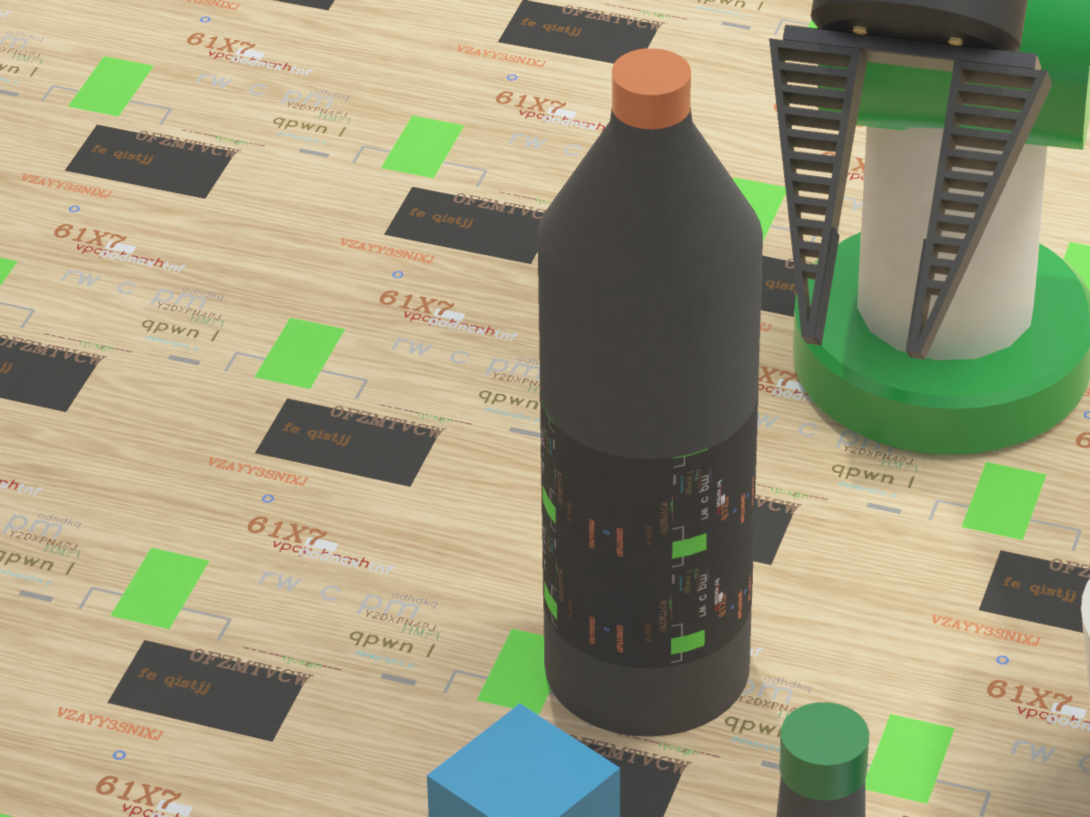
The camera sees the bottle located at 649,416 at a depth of 1.55 m.
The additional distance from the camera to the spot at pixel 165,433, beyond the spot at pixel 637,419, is 0.26 m.
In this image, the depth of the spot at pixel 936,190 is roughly 1.39 m.
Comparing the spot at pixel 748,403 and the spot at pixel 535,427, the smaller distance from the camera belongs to the spot at pixel 748,403.
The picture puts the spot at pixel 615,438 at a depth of 1.56 m.
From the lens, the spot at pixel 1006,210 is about 1.75 m away.
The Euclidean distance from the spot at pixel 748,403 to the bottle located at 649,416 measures 0.05 m.
